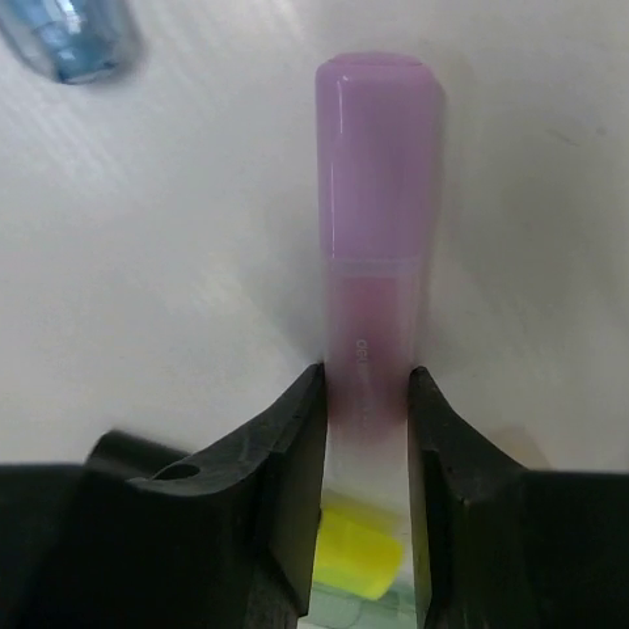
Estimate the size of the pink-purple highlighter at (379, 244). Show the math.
Physical size ≈ 10.1 cm
Opposite edges: (379, 53), (379, 442)
Apparent size = 442 - 53 = 389 px
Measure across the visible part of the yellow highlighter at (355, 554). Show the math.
Physical size ≈ 2.3 cm
Opposite edges: (343, 590), (366, 523)
Apparent size = sqrt((366 - 343)^2 + (590 - 523)^2) = 71 px
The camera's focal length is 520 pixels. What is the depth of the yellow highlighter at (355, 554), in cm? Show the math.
Depth = focal length * physical size / apparent size = 520 * 2.3 / 71 = 16.8 cm
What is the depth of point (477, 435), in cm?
9.3
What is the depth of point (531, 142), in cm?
11.7
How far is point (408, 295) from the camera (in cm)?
12.8
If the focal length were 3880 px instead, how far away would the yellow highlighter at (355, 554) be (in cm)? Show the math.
Depth = focal length * physical size / apparent size = 3880 * 2.3 / 71 = 125.7 cm
